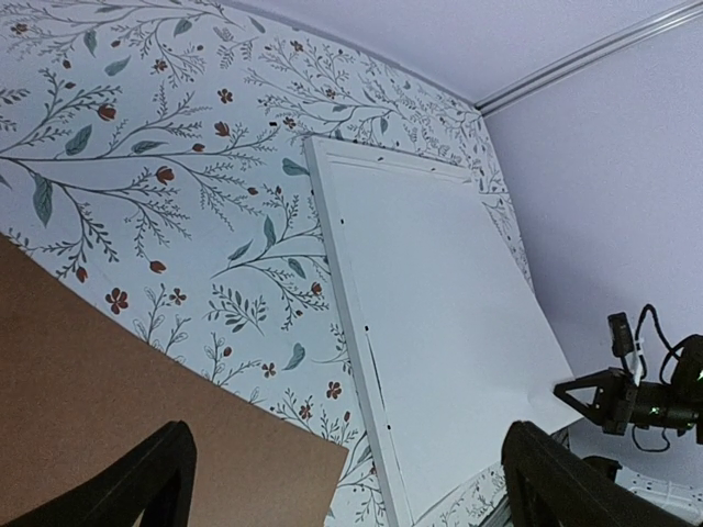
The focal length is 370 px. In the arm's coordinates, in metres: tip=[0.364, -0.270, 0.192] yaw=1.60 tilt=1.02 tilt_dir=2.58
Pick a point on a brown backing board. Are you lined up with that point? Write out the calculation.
Brown backing board: at (86, 390)
Going straight down, the gripper lands at: (168, 401)
Error right in the picture ≈ -0.059 m
Error up in the picture ≈ 0.001 m
Picture right, in the arm's axes = (cos(yaw), sin(yaw)) = (cos(1.60), sin(1.60)) = (-0.029, 1.000)
Picture up, in the arm's axes = (-sin(yaw), cos(yaw)) = (-1.000, -0.029)
Move = error right * picture right + error up * picture up = -0.059 * (-0.029, 1.000) + 0.001 * (-1.000, -0.029) = (0.001, -0.059) m
Target = tip + move = (0.364, -0.270) + (0.001, -0.059) = (0.365, -0.329) m
Distance to move = sqrt(0.001^2 + (-0.059)^2) = 0.059 m
Lined up (within 0.02 m)? 0.059 >= 0.02, so no
